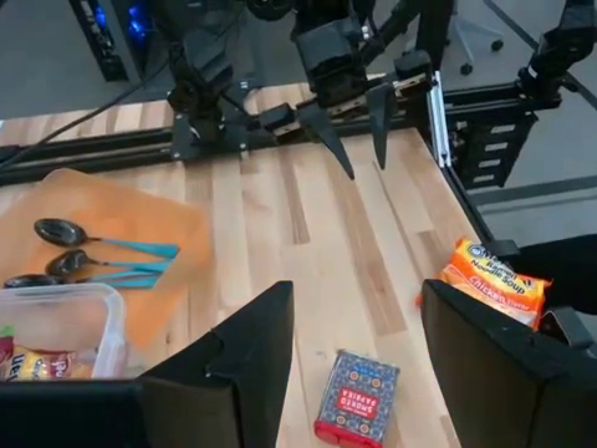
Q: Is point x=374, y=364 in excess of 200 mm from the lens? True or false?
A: true
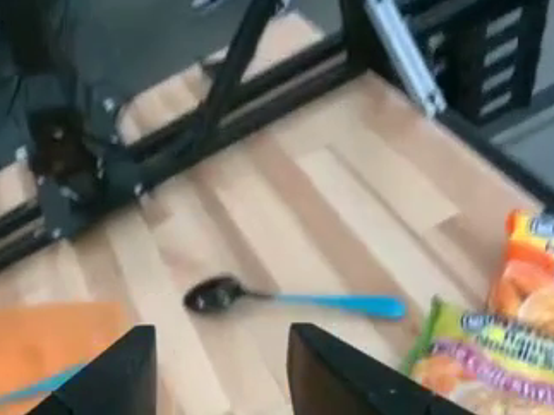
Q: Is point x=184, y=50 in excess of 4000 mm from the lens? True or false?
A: false
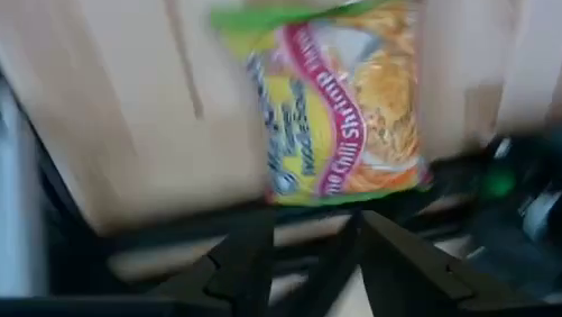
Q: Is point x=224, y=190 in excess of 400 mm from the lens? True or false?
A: false
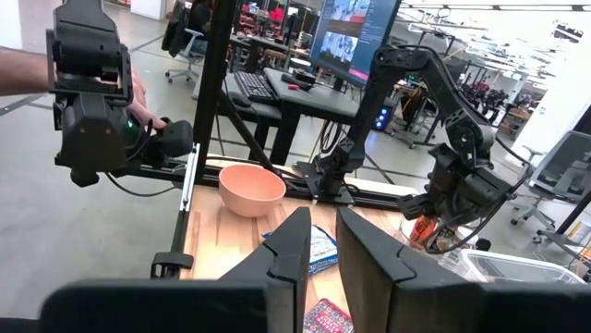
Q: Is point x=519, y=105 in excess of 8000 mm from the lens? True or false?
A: false
